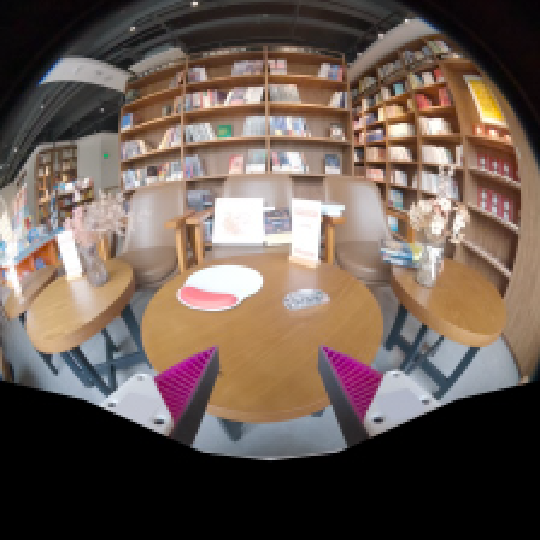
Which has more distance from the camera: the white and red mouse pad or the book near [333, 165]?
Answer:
Measured from the camera, the farther of the book near [333, 165] and the white and red mouse pad is the book.
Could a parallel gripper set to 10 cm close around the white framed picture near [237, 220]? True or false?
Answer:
False.
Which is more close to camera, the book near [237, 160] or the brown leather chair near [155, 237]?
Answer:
In the comparison between the book near [237, 160] and the brown leather chair near [155, 237], the closer to the camera is the brown leather chair.
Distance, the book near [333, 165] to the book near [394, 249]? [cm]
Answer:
The direct distance between the book near [333, 165] and the book near [394, 249] works out to 170.7 cm.
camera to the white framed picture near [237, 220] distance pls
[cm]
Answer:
Along the camera's viewing axis, the white framed picture near [237, 220] is 122.0 cm out.
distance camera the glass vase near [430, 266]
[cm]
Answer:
The glass vase near [430, 266] lies at roughly 53.7 cm from the camera.
